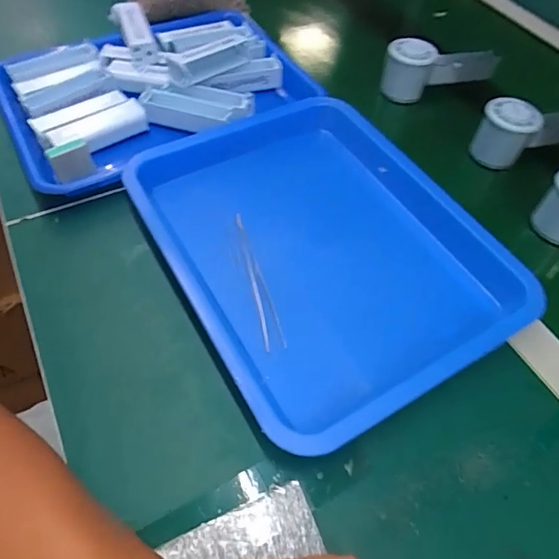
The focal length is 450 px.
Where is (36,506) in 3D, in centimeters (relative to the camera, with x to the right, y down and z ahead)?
(-14.0, 13.1, 25.9)

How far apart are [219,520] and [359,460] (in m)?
0.10

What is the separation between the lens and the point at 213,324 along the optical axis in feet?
1.12

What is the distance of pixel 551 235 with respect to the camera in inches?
18.14

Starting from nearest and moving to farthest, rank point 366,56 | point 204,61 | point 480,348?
point 480,348, point 204,61, point 366,56

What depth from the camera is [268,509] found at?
29.9 centimetres

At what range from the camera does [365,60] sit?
144.5 centimetres

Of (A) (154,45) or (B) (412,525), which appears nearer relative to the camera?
(B) (412,525)

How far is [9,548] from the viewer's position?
0.832 feet

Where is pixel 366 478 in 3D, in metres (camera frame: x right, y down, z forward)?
(0.061, 0.140, 0.315)

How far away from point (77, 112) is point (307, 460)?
16.72 inches

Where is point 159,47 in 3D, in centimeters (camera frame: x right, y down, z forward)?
(-14.7, -28.5, 55.2)

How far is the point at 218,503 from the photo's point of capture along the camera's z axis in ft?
0.99

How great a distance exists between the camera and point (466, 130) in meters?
0.61

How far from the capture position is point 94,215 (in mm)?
446

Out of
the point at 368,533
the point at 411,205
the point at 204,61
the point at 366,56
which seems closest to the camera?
the point at 368,533

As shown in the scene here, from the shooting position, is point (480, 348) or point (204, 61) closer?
point (480, 348)

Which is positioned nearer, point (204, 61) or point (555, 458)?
point (555, 458)

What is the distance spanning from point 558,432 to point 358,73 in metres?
1.44

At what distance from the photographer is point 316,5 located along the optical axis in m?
1.29

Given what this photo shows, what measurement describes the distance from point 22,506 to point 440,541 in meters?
0.26

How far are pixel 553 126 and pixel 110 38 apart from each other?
0.55m

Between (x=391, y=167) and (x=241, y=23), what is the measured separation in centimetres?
30.2
